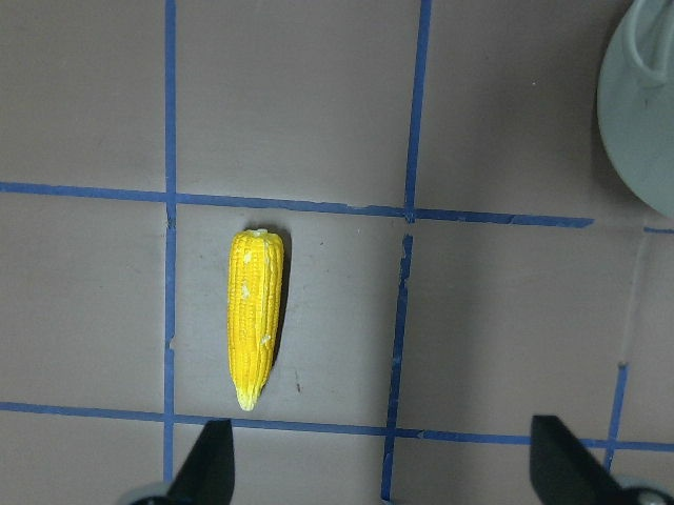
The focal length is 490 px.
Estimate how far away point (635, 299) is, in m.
0.49
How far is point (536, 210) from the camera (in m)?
0.48
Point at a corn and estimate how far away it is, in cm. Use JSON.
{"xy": [255, 317], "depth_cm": 44.9}
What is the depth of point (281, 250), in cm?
45.6
